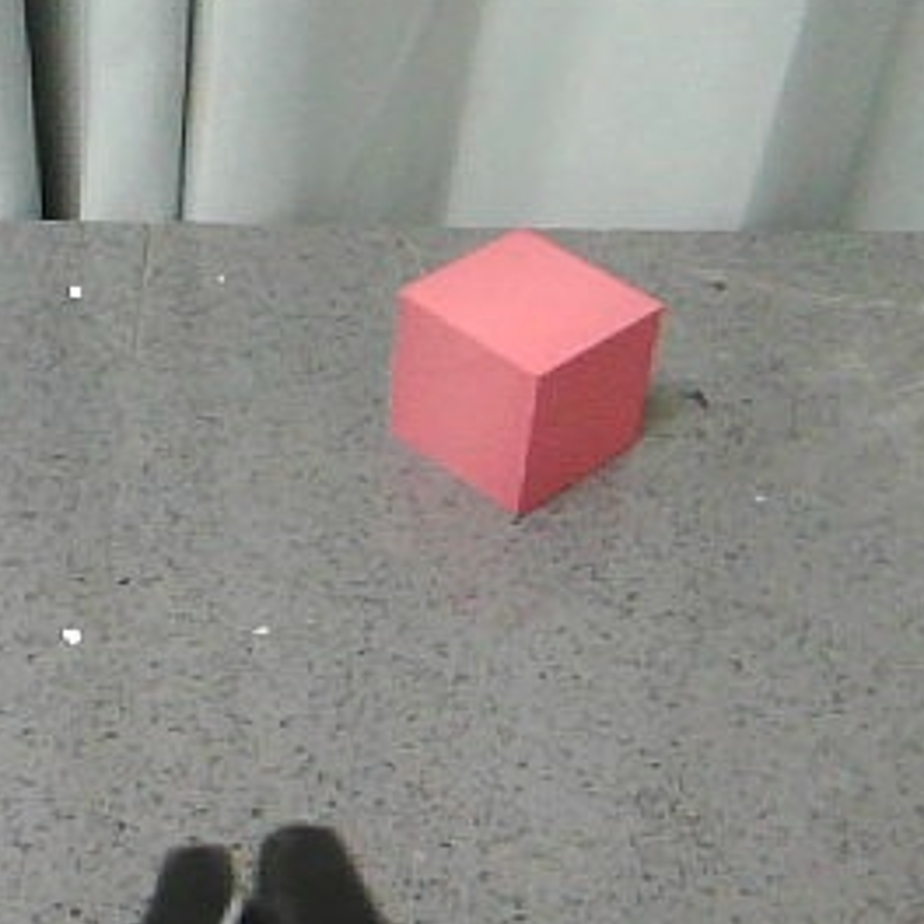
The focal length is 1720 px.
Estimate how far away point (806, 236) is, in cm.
70.0
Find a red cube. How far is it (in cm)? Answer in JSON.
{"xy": [526, 348], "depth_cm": 54.1}
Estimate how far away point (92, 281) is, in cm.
67.1
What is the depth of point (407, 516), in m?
0.570
